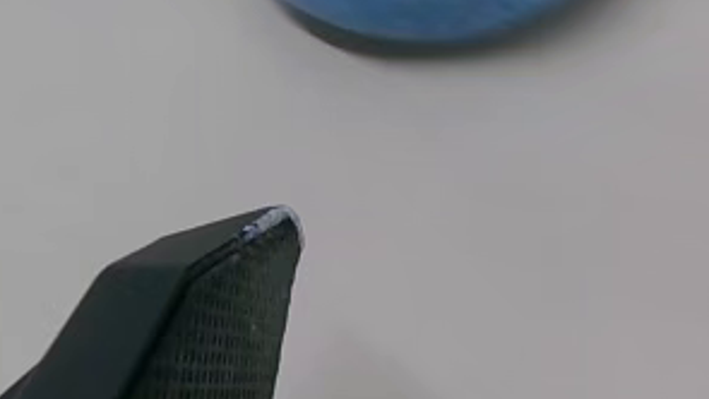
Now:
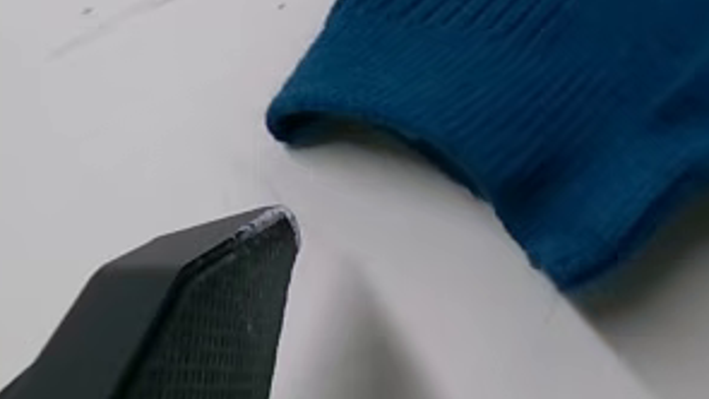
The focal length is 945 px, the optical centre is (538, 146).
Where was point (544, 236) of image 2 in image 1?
out of view
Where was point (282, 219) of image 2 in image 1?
on the gripper
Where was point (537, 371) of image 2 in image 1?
out of view
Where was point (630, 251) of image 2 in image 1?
out of view
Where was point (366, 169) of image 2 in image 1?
out of view
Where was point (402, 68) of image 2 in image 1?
out of view
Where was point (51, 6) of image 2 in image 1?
out of view
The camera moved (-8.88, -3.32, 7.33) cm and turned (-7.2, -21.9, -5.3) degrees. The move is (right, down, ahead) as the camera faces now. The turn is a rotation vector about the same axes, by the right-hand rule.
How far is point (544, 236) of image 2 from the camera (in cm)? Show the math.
Same point in image 1: out of view, so can't triangulate
Estimated depth ≈ 10.8 cm
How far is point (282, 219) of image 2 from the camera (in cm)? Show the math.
Same point in image 1: it moves with the camera, so can't triangulate
Estimated depth ≈ 10.0 cm
